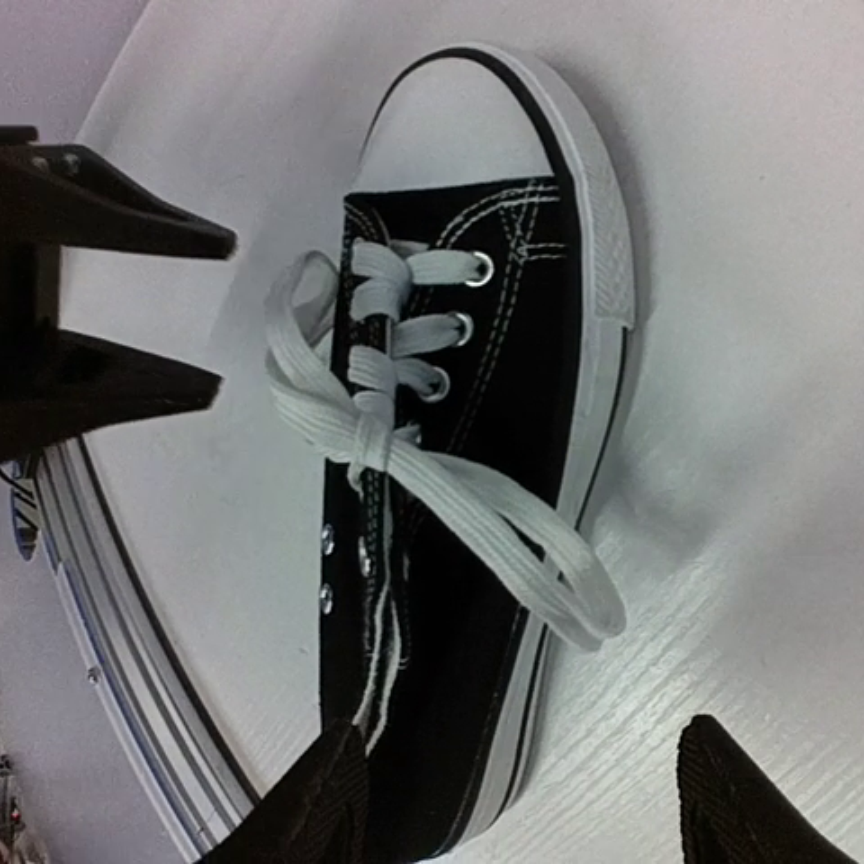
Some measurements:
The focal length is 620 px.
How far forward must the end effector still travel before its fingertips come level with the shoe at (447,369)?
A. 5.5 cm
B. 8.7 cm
B. 8.7 cm
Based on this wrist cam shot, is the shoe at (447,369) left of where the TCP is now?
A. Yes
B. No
A. Yes
